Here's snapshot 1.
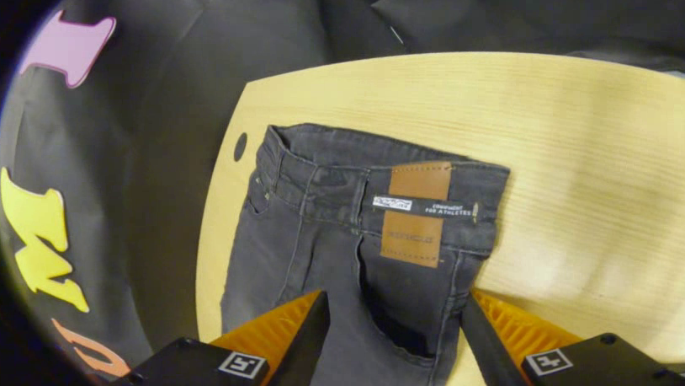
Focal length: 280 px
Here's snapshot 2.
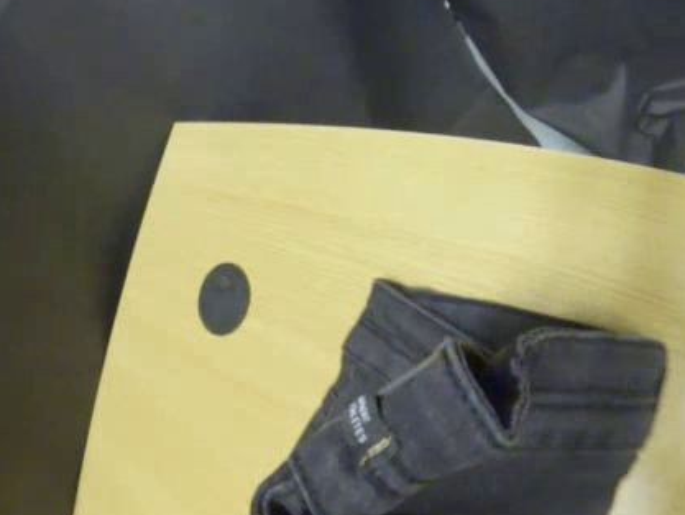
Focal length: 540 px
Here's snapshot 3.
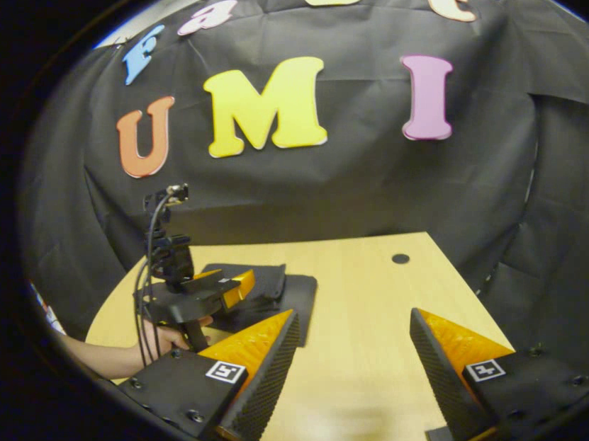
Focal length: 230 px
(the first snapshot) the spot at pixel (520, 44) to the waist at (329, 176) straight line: 0.828 m
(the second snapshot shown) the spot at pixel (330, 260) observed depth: 0.339 m
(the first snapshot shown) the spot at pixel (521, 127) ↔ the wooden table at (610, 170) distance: 0.066 m
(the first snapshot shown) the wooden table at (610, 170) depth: 0.093 m
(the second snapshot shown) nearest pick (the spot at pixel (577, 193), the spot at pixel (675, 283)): the spot at pixel (675, 283)
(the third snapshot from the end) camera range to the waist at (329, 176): 0.235 m
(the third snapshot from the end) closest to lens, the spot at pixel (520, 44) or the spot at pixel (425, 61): the spot at pixel (425, 61)
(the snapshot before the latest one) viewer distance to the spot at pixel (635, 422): 0.205 m
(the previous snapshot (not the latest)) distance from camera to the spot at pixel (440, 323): 0.272 m
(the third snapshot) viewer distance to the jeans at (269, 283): 0.580 m
